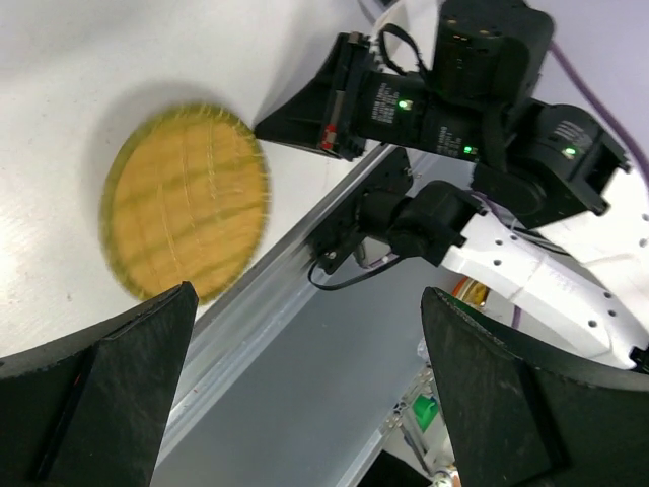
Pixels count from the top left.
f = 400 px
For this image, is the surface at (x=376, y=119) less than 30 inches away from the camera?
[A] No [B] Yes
B
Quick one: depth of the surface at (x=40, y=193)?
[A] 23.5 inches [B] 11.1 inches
B
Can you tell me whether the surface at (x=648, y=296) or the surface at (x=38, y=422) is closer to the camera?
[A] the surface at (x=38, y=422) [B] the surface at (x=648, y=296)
A
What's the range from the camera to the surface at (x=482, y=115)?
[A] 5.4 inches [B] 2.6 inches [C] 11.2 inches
C
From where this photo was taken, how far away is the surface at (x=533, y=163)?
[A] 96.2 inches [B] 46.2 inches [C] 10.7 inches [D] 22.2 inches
C
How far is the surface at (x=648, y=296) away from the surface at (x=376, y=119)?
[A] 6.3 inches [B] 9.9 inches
B
